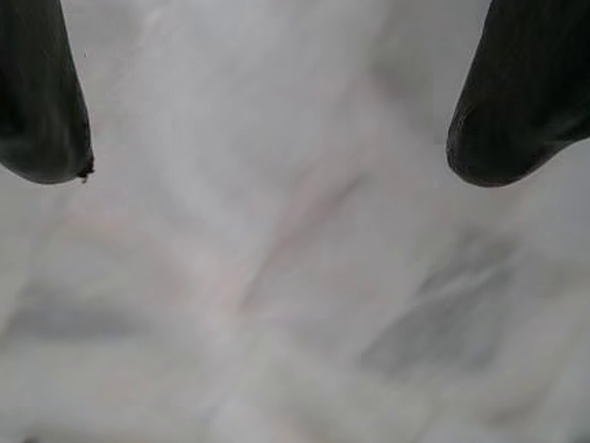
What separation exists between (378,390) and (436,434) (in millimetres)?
112

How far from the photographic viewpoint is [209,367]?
2.533ft

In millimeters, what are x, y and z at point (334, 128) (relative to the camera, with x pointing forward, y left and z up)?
(653, -46, 110)

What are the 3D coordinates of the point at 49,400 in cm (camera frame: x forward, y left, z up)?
(79.1, 36.5, -26.6)

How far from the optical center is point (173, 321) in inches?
29.76

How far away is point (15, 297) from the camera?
76.1cm

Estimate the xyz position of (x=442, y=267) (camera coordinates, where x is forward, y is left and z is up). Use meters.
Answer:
(0.732, -0.193, -0.061)

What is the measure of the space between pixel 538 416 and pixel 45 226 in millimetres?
749

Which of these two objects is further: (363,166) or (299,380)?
(299,380)

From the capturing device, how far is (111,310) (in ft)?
2.482

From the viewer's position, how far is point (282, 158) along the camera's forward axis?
66.6 cm

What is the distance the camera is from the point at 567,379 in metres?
0.798

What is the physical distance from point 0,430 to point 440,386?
2.167 feet

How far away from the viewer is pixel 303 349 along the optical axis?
2.500 feet

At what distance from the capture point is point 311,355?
76.5 centimetres

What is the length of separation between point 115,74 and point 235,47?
0.487 ft

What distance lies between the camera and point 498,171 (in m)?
0.097

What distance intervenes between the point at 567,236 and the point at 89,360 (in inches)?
27.26

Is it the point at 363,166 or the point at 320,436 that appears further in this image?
the point at 320,436

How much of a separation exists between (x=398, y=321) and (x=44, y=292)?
19.60 inches
